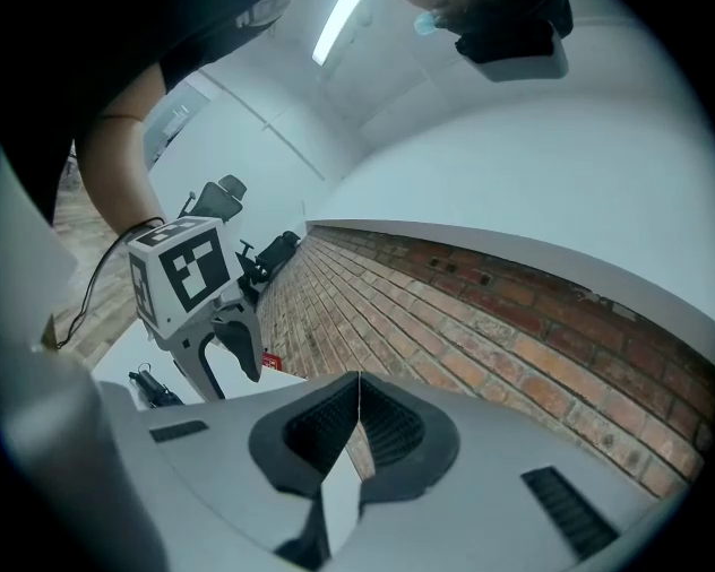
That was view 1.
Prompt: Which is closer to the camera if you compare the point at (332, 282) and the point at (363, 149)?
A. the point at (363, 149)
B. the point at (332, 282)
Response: B.

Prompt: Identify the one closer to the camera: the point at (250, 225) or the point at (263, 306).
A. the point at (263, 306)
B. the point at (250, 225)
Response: A.

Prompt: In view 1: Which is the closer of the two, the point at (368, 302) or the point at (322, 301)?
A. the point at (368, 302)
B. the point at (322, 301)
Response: A.

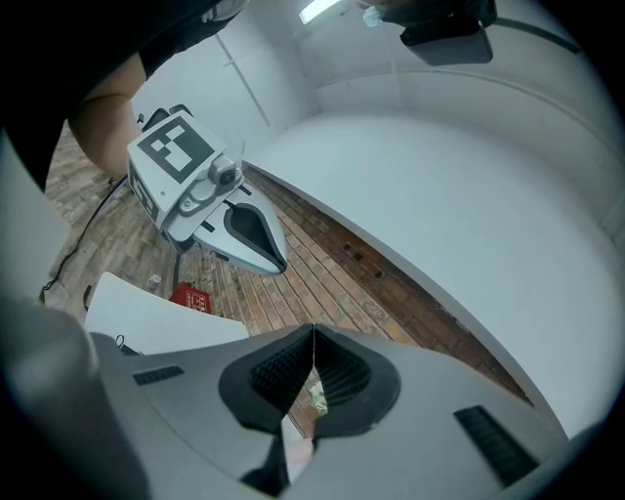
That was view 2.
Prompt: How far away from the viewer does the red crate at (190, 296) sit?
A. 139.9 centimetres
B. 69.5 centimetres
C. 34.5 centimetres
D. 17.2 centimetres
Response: B.

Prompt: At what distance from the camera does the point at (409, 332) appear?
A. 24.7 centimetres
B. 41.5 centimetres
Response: B.

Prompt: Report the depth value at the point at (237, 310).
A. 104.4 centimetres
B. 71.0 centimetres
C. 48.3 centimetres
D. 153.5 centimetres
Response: B.

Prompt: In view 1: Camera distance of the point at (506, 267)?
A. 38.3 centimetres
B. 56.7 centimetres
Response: A.

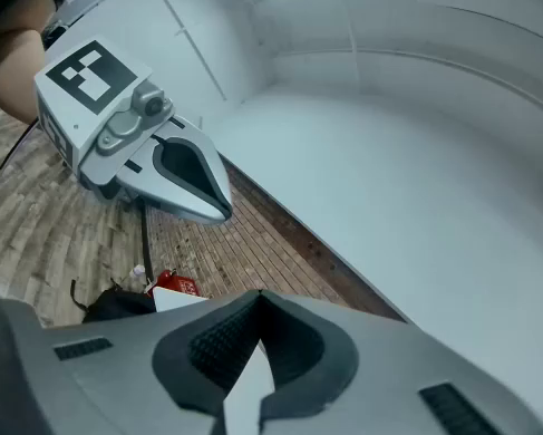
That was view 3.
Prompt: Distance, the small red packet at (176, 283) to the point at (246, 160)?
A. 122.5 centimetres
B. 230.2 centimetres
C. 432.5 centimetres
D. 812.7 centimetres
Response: A.

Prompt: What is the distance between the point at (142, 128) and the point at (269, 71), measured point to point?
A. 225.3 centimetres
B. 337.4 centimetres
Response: B.

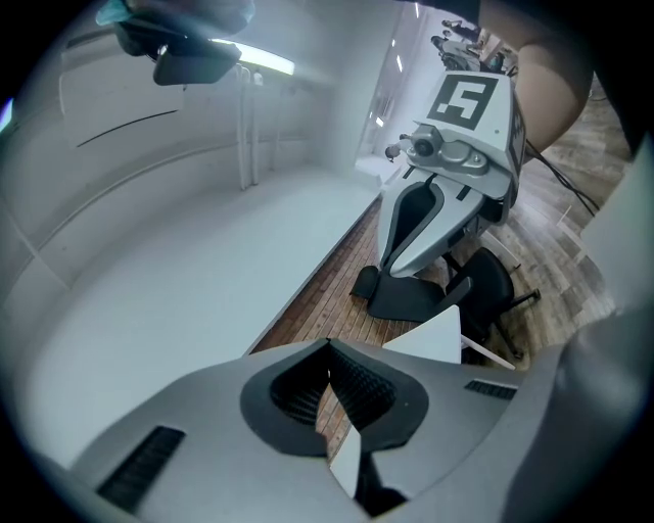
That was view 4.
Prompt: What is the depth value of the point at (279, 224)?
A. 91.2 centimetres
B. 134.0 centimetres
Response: B.

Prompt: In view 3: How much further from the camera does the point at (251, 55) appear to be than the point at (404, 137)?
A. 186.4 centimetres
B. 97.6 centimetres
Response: B.

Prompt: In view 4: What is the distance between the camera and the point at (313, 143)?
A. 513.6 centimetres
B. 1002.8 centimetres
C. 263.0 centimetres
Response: C.

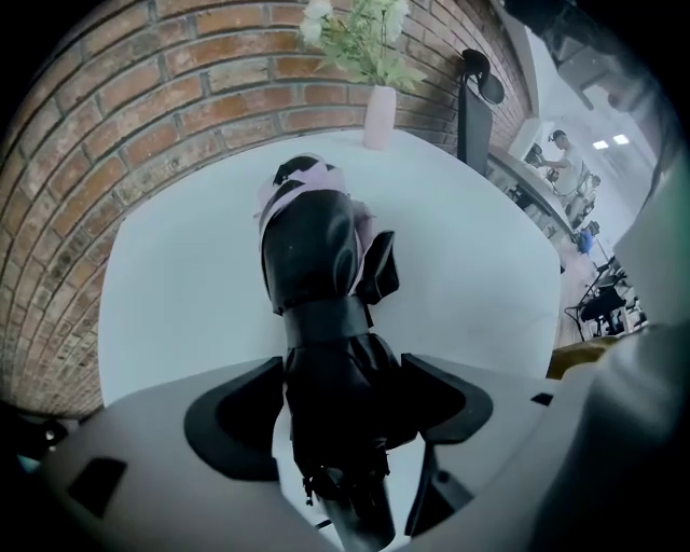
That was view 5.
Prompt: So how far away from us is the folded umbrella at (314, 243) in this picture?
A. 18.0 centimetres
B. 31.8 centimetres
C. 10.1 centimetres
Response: C.

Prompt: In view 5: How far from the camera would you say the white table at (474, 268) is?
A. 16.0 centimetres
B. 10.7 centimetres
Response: A.

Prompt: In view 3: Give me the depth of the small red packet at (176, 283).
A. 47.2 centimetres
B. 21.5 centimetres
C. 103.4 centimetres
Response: C.

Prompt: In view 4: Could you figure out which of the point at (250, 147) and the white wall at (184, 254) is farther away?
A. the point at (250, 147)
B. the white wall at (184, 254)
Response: A.

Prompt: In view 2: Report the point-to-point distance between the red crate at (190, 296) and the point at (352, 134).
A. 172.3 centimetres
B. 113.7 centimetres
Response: A.

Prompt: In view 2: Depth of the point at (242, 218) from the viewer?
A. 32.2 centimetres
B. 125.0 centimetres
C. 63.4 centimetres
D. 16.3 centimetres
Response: D.

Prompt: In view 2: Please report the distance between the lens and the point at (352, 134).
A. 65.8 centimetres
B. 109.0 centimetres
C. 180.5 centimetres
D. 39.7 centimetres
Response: B.

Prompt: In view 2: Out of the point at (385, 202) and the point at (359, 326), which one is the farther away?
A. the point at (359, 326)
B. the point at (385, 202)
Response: B.

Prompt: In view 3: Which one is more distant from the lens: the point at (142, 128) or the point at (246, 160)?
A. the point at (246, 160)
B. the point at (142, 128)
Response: A.

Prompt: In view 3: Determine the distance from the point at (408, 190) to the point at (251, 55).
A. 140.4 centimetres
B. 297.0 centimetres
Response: B.

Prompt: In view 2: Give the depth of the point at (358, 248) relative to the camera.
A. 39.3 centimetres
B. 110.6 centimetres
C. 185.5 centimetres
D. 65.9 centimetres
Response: D.

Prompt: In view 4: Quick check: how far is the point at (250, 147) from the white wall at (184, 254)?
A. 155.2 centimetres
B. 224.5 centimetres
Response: A.

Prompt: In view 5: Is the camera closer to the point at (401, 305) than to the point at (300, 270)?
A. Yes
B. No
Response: B.

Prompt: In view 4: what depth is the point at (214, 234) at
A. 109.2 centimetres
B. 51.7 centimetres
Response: A.

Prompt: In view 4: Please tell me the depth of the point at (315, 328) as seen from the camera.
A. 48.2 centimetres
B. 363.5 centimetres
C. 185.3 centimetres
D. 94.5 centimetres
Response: D.

